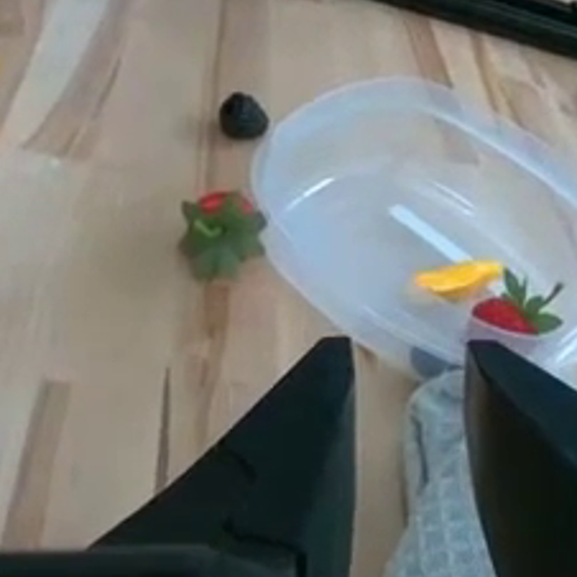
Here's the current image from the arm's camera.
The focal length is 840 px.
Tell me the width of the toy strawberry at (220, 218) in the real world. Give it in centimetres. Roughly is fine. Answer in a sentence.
For the toy strawberry at (220, 218), the width is 3 cm.

